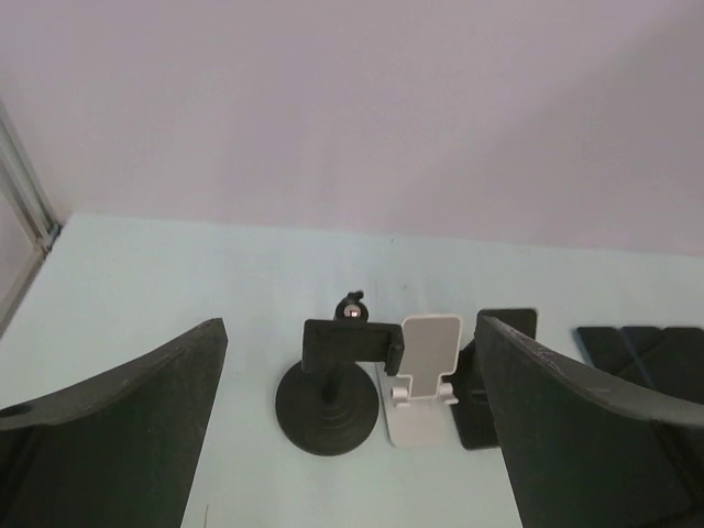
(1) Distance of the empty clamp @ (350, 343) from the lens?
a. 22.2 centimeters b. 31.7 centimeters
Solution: b. 31.7 centimeters
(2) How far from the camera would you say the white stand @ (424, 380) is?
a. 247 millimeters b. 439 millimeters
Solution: b. 439 millimeters
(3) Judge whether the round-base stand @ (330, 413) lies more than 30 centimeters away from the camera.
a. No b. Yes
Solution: b. Yes
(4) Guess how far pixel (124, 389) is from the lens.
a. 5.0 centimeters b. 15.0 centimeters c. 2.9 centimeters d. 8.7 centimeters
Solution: d. 8.7 centimeters
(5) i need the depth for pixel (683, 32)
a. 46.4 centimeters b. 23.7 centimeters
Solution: a. 46.4 centimeters
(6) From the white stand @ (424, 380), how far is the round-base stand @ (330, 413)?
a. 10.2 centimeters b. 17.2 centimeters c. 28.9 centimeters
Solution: a. 10.2 centimeters
